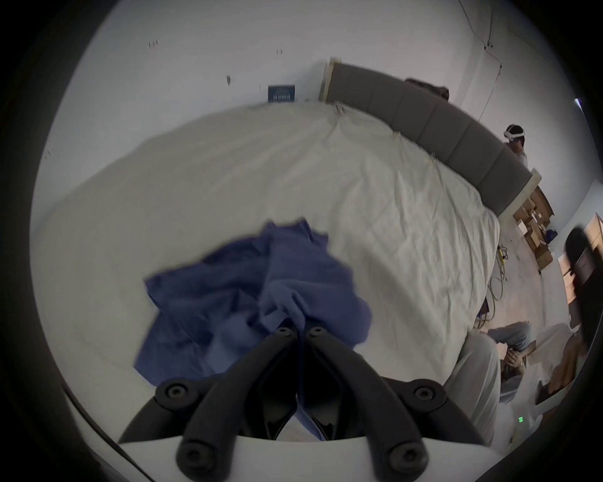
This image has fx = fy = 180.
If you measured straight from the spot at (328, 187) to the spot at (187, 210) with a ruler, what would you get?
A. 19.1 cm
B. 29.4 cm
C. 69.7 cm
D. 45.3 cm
B.
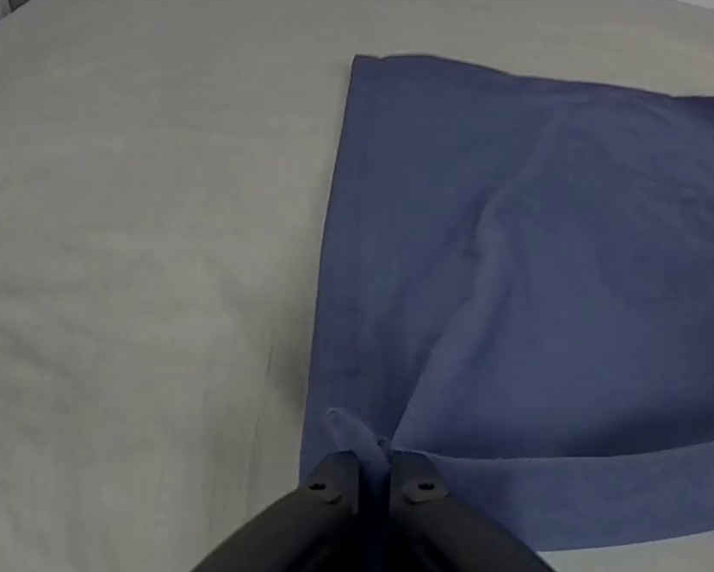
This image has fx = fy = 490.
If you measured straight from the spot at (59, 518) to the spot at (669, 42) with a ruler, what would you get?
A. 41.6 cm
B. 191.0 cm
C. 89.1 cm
C.
